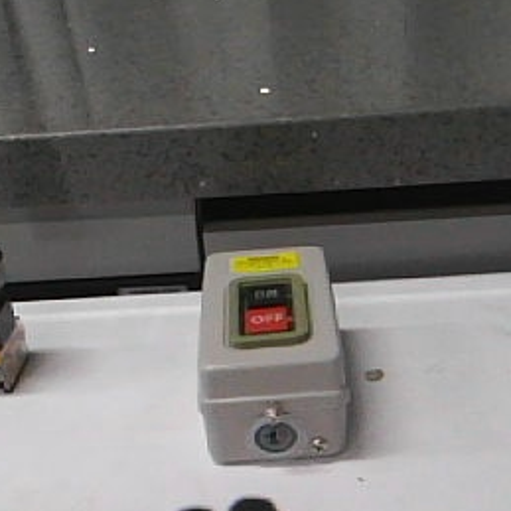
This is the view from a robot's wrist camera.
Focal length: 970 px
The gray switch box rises 0.050 m from the work surface.
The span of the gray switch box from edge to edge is 0.056 m.
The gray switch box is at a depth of 0.372 m.
